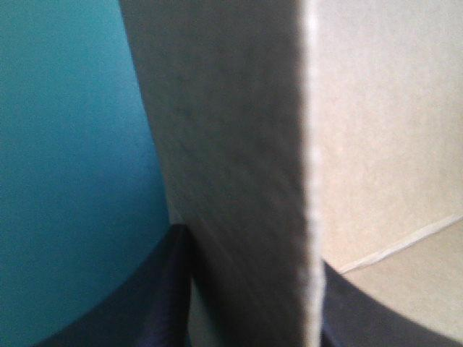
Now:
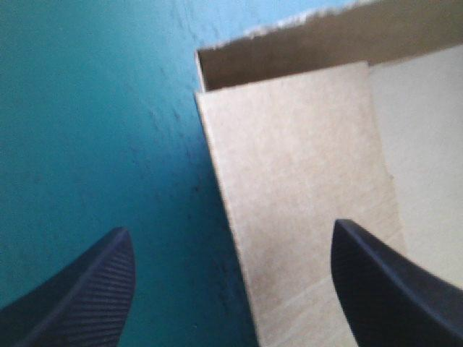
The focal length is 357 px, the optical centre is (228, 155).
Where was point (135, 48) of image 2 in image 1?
out of view
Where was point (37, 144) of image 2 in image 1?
out of view
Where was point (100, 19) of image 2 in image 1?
out of view
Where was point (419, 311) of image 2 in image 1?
on the gripper
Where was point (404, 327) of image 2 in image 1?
on the gripper
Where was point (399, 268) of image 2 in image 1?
on the gripper
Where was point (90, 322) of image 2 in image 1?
on the gripper
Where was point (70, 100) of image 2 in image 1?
out of view
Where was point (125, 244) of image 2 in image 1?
on the gripper
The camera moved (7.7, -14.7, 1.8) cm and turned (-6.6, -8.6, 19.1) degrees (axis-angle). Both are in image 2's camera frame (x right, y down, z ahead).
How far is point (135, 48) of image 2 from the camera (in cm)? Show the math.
Match in image 1: out of view, so can't triangulate
Depth by eye ≈ 23.9 cm
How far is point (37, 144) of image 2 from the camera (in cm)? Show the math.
Match in image 1: out of view, so can't triangulate
Depth by eye ≈ 24.3 cm
